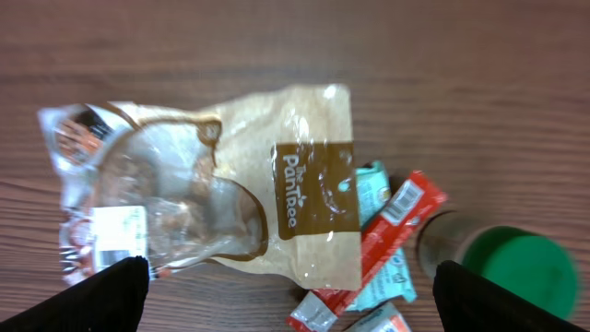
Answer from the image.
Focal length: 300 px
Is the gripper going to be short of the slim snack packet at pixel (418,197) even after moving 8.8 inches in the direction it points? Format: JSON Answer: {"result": false}
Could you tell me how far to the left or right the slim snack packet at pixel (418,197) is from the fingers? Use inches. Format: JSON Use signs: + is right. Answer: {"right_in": 3.7}
